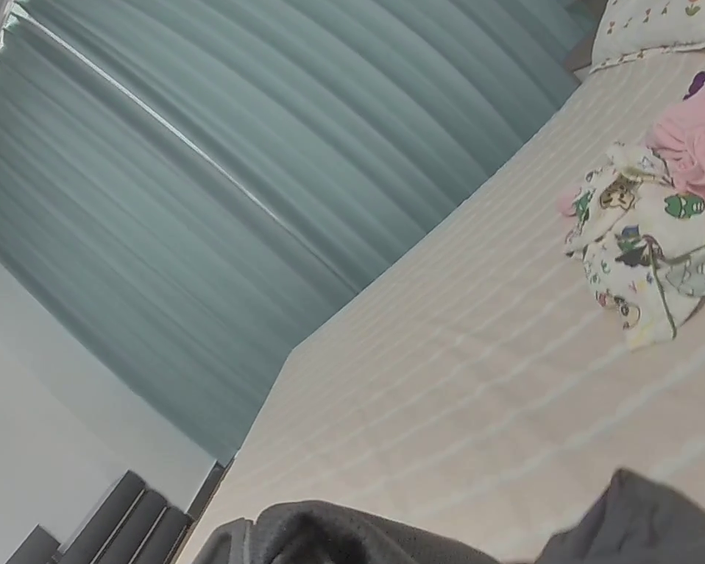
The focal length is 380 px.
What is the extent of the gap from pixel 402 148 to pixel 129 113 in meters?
1.319

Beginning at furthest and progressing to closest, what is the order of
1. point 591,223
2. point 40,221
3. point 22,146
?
1. point 40,221
2. point 22,146
3. point 591,223

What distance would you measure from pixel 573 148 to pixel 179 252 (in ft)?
5.803

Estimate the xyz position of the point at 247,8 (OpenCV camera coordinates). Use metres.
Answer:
(-0.381, -1.195, 1.435)

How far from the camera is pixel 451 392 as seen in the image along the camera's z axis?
56.9 centimetres

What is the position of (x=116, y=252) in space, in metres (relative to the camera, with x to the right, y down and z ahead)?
(-1.339, -0.201, 1.924)

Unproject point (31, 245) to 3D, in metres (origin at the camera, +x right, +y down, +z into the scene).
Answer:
(-2.089, -0.305, 1.953)

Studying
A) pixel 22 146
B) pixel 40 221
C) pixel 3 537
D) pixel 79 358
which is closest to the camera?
pixel 3 537

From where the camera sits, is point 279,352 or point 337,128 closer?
point 337,128

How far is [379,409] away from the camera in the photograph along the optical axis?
68.5cm

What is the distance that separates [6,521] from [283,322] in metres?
2.056

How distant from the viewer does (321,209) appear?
68.90 inches

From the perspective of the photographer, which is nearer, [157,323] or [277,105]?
[277,105]

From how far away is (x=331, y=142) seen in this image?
1636mm

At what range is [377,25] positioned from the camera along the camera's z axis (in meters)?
1.448

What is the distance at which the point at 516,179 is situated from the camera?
1.068 m

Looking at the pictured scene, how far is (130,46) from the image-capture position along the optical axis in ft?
4.908

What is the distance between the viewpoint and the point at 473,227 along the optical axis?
3.475 ft

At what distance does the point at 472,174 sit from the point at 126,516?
8.505ft

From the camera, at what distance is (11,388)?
5.939ft

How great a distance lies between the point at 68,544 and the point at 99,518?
0.788 feet

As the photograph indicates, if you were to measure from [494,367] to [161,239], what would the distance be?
183.7 centimetres

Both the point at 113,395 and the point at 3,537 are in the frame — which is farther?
the point at 113,395
